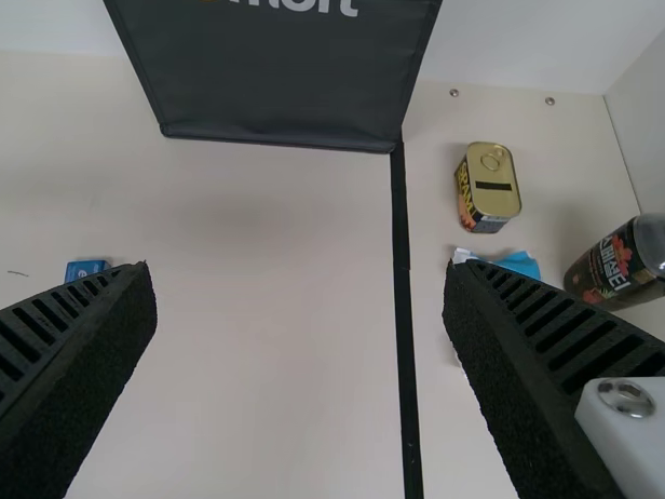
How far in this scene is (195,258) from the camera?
0.461 metres

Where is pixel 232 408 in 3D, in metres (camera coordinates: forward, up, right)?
(0.402, -0.151, -0.095)

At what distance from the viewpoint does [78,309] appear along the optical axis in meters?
0.091

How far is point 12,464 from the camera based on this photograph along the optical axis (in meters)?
0.062

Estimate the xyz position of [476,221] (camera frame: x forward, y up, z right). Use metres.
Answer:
(0.475, 0.031, 0.161)

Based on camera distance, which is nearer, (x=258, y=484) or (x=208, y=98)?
(x=258, y=484)

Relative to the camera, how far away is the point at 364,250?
480 millimetres

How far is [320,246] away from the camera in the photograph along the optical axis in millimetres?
478

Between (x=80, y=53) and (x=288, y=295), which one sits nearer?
(x=288, y=295)

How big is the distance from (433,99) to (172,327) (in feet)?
1.456

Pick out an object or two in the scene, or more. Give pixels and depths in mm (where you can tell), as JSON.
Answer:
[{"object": "dark bottle", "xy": [627, 264], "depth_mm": 387}, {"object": "box", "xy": [86, 270]}, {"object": "can", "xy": [488, 187], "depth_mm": 475}]

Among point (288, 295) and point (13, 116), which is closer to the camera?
point (288, 295)

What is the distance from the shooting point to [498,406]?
82mm

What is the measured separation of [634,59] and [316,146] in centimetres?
44.1

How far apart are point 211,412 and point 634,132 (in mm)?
617

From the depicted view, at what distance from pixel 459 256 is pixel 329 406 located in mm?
219

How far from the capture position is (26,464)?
0.064 m

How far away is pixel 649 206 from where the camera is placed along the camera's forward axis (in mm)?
523
